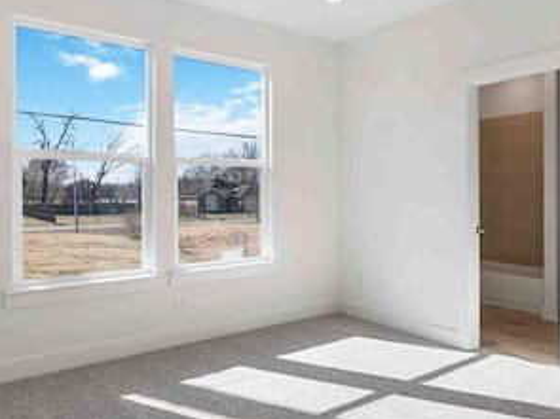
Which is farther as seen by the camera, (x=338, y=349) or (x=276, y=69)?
(x=276, y=69)

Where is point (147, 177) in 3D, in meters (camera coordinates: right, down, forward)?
(-0.93, -0.24, 3.94)

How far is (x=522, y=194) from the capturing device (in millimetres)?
4876

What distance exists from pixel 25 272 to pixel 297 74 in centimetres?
258

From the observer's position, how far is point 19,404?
10.0 feet

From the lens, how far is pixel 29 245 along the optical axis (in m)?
3.57

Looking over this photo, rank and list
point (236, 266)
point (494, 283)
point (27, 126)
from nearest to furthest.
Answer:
point (27, 126) → point (236, 266) → point (494, 283)

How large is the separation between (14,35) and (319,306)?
121 inches

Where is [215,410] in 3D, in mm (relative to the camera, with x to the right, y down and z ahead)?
(-313, 1065, 2819)

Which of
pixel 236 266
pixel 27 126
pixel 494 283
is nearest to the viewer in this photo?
pixel 27 126

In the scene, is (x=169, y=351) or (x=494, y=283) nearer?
(x=169, y=351)

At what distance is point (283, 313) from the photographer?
450 centimetres

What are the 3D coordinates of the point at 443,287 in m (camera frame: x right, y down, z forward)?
(1.27, 0.60, 3.77)

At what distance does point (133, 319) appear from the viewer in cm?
386

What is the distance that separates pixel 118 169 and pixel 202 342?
1.43m

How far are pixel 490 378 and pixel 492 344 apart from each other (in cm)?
75

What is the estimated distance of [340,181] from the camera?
4.81 meters

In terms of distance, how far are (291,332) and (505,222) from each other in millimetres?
2587

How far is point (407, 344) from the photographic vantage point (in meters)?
3.76

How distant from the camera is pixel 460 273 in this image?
3.63 m

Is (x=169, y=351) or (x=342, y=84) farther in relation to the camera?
(x=342, y=84)

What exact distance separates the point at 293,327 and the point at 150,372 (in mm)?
1290

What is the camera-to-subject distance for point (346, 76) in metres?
4.70
